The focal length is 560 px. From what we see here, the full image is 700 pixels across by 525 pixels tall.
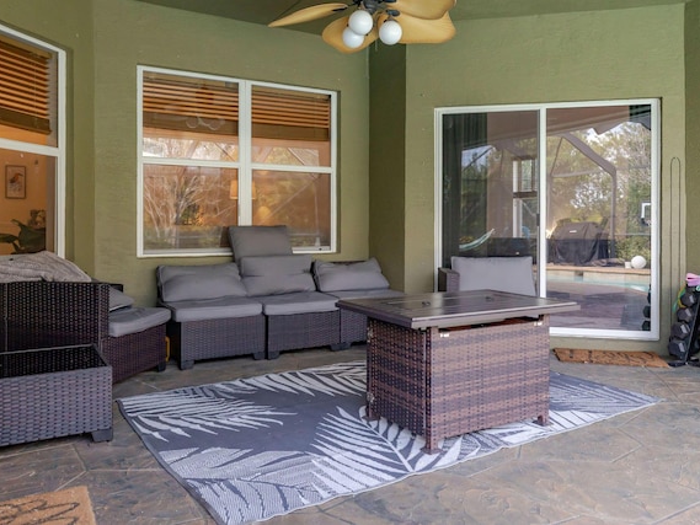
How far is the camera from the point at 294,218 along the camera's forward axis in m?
6.20

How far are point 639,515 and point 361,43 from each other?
3.09 meters

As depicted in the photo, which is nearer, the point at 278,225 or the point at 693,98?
the point at 693,98

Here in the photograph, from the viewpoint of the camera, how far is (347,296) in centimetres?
538

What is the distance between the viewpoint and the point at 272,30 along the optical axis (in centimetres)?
587

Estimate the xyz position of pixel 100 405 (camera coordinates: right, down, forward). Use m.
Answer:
(-1.31, 0.75, 2.94)

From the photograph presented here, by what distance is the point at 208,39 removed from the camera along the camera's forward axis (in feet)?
18.3

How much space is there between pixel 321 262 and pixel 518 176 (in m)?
2.15

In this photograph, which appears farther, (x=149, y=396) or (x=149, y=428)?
(x=149, y=396)

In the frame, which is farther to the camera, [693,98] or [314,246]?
[314,246]

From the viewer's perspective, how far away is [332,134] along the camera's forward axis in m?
6.40

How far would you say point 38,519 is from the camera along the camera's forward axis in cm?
214

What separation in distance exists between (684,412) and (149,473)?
10.1ft

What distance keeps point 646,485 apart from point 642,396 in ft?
4.82

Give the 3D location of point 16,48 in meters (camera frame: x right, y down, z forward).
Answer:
(-2.56, -1.65, 4.32)

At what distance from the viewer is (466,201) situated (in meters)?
5.68

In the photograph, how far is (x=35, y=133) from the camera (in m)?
4.51

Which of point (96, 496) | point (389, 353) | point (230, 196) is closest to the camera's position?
point (96, 496)

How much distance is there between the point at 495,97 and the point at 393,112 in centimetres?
108

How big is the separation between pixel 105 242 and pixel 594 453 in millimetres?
4324

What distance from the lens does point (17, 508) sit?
7.32 feet

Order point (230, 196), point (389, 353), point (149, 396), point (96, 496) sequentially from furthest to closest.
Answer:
point (230, 196)
point (149, 396)
point (389, 353)
point (96, 496)

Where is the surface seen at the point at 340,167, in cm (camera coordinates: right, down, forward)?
(-11, -108, 639)
